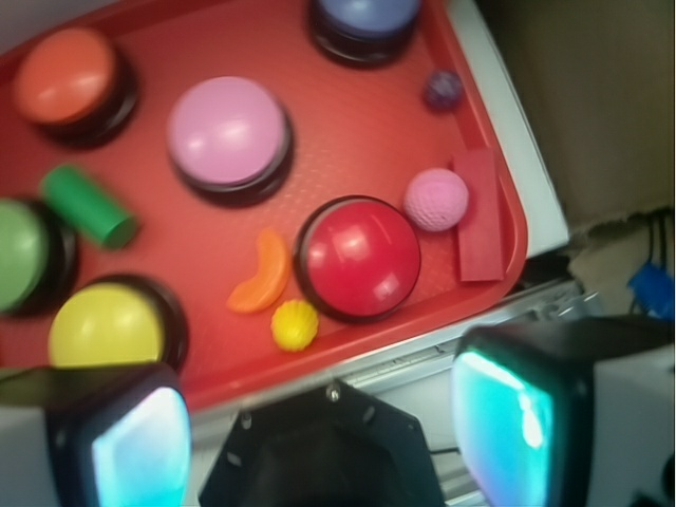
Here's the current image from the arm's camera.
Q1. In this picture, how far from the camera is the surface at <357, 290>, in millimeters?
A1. 215 mm

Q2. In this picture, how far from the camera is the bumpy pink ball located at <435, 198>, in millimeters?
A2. 218 mm

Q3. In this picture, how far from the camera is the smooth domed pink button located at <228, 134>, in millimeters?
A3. 216 mm

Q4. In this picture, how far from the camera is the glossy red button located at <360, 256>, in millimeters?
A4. 213 mm

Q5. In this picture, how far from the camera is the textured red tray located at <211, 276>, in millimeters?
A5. 244 mm

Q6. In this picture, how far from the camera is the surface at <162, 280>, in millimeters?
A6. 242 mm

